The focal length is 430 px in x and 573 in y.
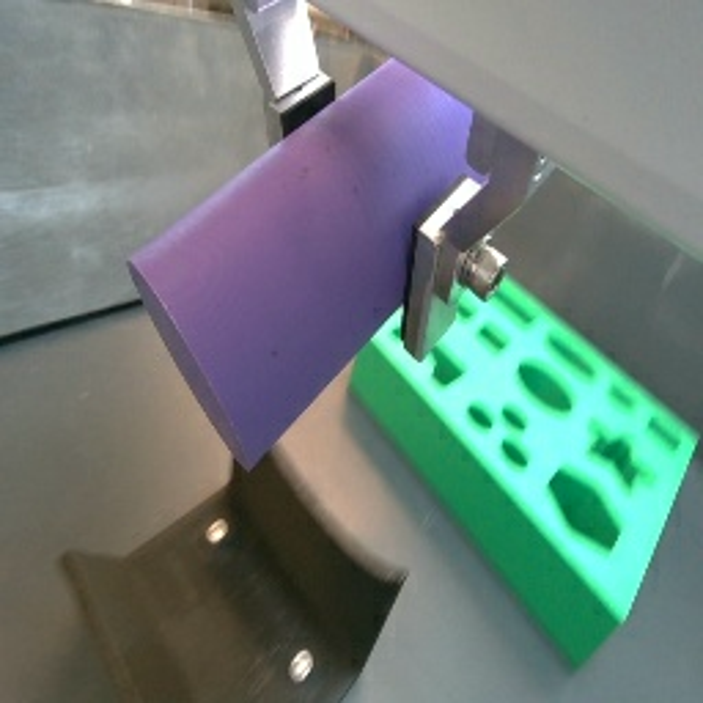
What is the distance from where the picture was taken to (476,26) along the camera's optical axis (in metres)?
0.070

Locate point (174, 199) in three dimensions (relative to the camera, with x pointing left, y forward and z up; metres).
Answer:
(0.160, 0.404, 0.108)

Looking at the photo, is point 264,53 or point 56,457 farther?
point 56,457

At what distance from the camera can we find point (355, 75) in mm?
618

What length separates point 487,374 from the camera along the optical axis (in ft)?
1.199

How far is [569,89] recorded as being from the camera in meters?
0.063

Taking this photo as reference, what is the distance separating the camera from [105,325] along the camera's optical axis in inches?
13.79

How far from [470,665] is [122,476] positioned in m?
0.235

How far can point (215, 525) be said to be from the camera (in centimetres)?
25.5

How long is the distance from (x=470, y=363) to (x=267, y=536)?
20.4cm

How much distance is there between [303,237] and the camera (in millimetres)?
115

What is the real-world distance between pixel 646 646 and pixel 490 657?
12.9cm

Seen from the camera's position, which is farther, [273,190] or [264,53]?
[264,53]

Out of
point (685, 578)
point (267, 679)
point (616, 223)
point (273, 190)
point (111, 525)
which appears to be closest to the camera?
point (273, 190)

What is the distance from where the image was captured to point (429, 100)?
0.442 feet

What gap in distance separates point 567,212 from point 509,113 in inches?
20.26

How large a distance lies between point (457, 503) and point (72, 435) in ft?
0.886

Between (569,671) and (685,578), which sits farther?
(685,578)

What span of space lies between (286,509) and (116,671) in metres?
0.096

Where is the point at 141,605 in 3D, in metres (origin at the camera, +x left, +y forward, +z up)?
(0.105, 0.220, -0.099)

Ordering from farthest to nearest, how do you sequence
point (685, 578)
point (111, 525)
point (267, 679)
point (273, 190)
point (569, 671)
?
point (685, 578) > point (569, 671) > point (111, 525) > point (267, 679) > point (273, 190)

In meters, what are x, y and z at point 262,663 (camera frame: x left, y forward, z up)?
(0.042, 0.222, -0.122)

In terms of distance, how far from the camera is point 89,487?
0.860ft
